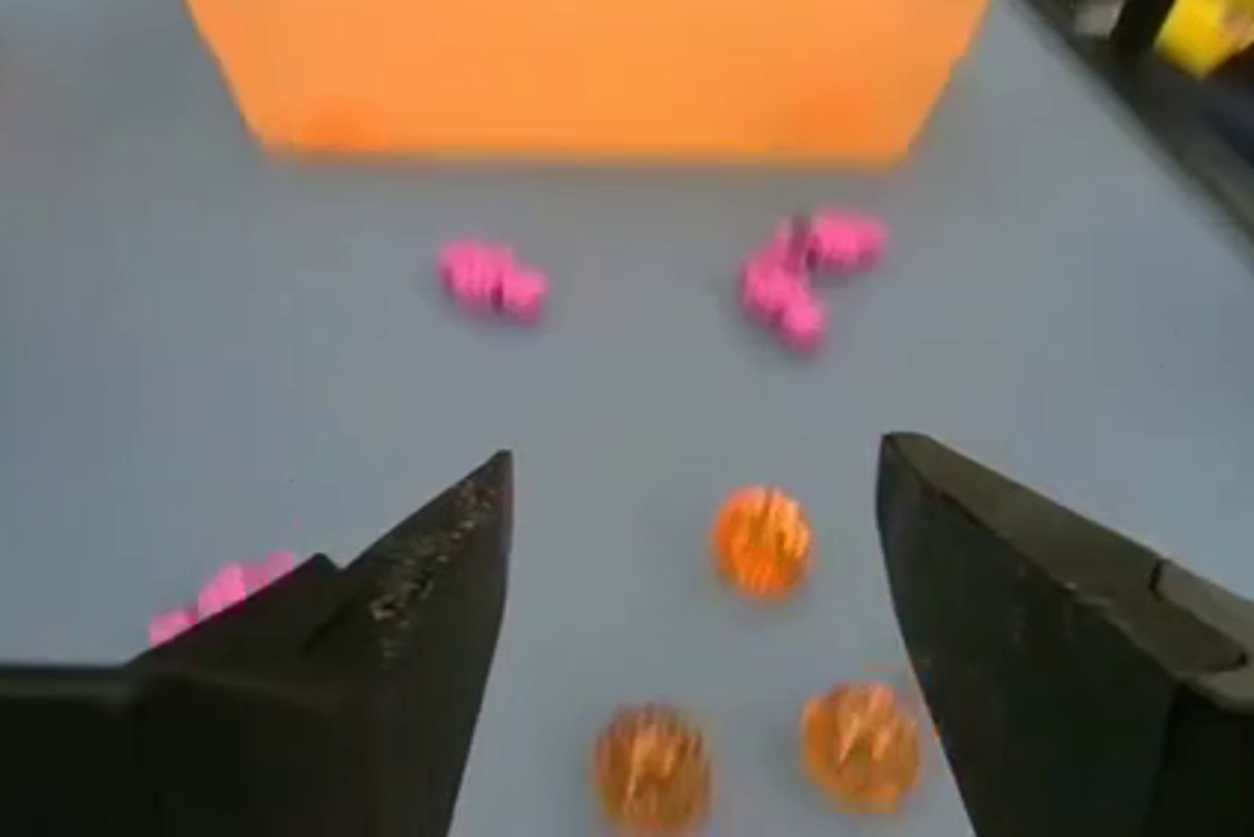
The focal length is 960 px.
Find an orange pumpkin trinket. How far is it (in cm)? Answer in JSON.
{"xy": [652, 746], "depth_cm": 18.7}
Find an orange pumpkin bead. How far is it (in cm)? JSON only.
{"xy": [764, 536], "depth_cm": 21.8}
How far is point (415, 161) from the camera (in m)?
0.329
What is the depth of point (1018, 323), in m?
0.283
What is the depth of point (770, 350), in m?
0.272
